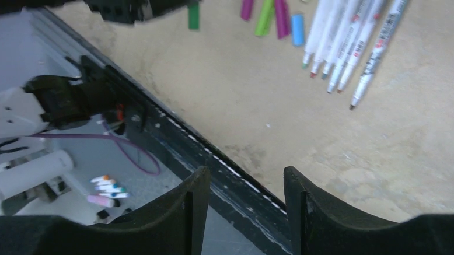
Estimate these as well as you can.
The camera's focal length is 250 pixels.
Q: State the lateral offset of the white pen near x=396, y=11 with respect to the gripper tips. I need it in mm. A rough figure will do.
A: 132 right
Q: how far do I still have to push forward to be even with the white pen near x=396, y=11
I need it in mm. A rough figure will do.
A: 147
